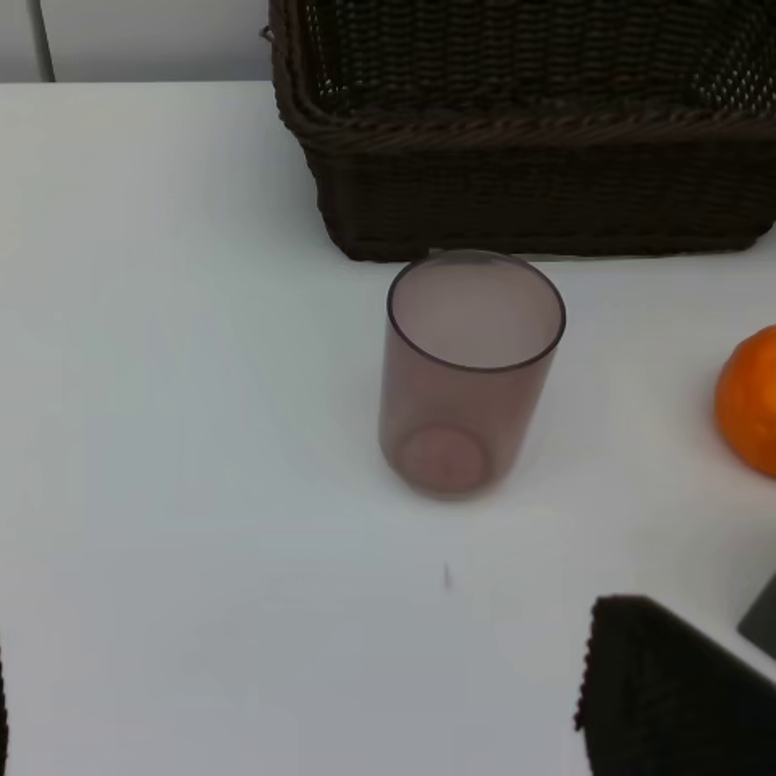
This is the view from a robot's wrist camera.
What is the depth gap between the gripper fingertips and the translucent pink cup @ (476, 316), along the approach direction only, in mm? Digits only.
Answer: 284
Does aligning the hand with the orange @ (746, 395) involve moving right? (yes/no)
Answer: yes
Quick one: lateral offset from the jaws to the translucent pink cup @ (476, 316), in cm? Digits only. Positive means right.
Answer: +8.5
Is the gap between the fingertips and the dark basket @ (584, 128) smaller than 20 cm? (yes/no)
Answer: no
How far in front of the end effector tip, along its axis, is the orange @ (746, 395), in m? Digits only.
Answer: 0.295
